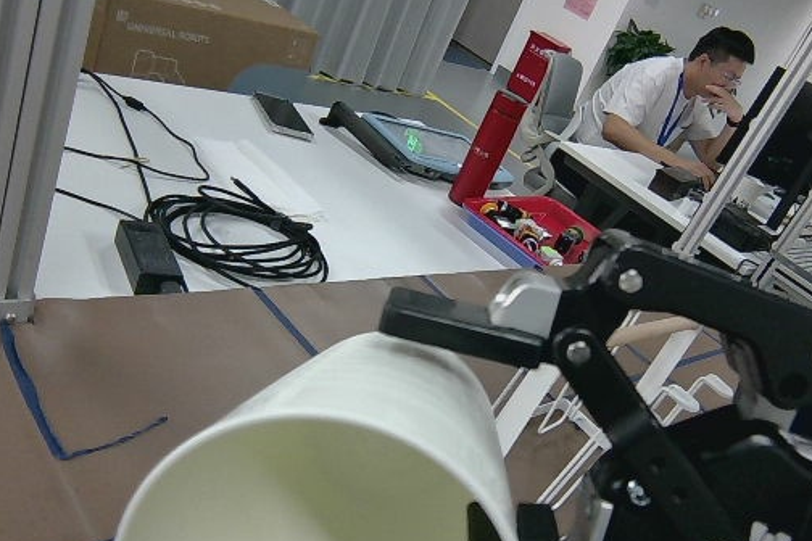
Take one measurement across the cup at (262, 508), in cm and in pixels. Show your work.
True span ≈ 8.2 cm
Endpoints: (117, 538), (502, 459)
Span in pixels = sqrt((502 - 117)^2 + (538 - 459)^2) = 393 px
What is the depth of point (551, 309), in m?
0.17
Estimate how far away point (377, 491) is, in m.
0.20
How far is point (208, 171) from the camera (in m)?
1.08
